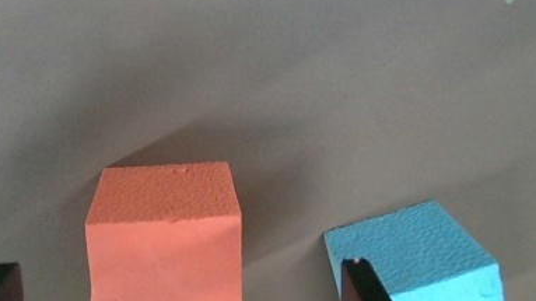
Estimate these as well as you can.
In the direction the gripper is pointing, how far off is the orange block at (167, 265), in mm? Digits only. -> 37
